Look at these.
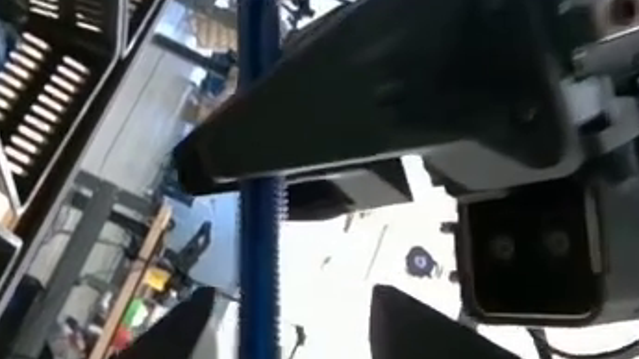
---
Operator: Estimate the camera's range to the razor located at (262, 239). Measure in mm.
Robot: Estimated at 121 mm.
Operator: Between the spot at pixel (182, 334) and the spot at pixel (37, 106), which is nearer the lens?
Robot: The spot at pixel (182, 334) is closer.
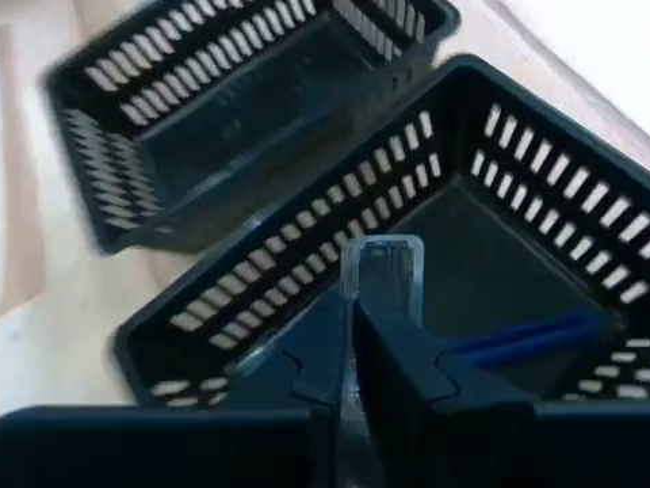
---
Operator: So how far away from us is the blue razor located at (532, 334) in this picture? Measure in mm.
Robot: It's 159 mm away.
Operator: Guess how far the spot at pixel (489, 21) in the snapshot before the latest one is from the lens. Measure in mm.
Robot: It's roughly 138 mm from the lens.
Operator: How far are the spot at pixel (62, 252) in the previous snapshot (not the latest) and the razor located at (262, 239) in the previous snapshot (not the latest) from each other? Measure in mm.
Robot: Somewhere around 3026 mm.
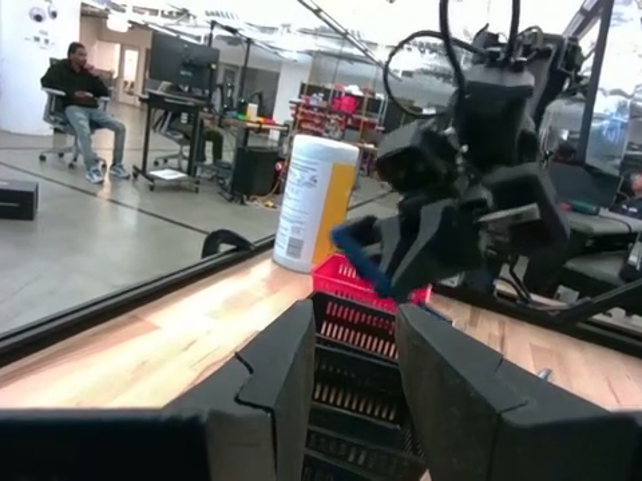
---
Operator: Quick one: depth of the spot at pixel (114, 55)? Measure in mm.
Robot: Depth: 4248 mm.
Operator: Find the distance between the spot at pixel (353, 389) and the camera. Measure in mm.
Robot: It's roughly 367 mm from the lens.
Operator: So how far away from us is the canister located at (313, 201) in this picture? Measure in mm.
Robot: Estimated at 650 mm.
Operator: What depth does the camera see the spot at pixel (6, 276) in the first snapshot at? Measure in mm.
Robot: It's 311 mm away.
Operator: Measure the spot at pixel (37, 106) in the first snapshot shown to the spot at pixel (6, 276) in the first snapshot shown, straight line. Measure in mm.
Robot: Looks like 95 mm.
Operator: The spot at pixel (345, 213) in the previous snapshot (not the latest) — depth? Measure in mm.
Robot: About 166 mm.
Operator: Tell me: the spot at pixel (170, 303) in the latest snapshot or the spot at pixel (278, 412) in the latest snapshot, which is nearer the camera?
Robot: It looks like the spot at pixel (278, 412) in the latest snapshot is nearer.
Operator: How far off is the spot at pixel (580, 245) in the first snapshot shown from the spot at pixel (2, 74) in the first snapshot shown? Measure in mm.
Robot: Looks like 277 mm.
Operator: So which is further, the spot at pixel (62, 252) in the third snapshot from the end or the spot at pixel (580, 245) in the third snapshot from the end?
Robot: The spot at pixel (62, 252) in the third snapshot from the end sits farther back.
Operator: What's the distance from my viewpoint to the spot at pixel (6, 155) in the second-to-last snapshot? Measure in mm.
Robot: I'd say 270 mm.
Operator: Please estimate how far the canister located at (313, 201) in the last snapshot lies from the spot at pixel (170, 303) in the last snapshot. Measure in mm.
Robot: The distance is about 261 mm.
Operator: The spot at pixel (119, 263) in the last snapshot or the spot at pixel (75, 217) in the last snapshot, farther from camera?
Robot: The spot at pixel (75, 217) in the last snapshot.
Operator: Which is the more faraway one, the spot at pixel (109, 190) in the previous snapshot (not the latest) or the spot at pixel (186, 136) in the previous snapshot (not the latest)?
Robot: The spot at pixel (186, 136) in the previous snapshot (not the latest) is further.
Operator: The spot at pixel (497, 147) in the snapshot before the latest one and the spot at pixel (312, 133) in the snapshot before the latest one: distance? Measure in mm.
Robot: About 68 mm apart.
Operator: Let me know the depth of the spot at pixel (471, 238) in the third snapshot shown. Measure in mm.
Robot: It's roughly 278 mm from the lens.
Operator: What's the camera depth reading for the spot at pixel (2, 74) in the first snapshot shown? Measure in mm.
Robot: The spot at pixel (2, 74) in the first snapshot shown sits about 300 mm away.
